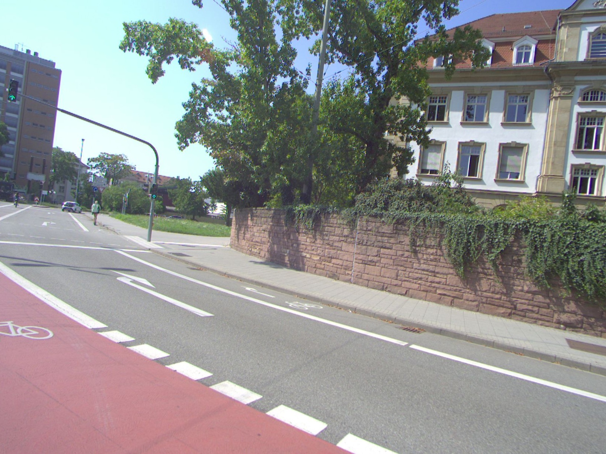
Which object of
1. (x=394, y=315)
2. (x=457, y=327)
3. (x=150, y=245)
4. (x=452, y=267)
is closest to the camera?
(x=457, y=327)

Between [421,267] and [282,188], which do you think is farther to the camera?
[282,188]

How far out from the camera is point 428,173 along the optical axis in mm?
37107

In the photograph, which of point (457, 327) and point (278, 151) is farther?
point (278, 151)

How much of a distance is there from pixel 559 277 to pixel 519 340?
2642mm

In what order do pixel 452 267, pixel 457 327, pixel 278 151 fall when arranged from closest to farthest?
1. pixel 457 327
2. pixel 452 267
3. pixel 278 151

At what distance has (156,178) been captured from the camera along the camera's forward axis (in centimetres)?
2130

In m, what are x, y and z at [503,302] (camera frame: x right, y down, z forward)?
(5.18, 1.88, 9.46)

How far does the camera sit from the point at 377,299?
395 inches

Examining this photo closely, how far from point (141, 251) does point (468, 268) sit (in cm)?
1268

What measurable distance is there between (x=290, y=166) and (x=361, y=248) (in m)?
5.52

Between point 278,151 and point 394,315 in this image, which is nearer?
point 394,315

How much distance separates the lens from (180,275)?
415 inches

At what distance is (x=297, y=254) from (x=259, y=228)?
3798 millimetres

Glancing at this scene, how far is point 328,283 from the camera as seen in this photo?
12.1 meters

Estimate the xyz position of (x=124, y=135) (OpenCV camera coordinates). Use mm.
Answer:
(-9224, -4533, 19729)

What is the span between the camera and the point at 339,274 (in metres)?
13.1

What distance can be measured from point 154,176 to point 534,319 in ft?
62.9

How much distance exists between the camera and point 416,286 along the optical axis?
36.0 ft

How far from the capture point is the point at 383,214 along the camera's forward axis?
11923 mm

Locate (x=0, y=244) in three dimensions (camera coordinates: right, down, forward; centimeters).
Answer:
(-923, 52, 1169)

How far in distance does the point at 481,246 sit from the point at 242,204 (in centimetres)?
1397

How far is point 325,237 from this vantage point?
13.8m
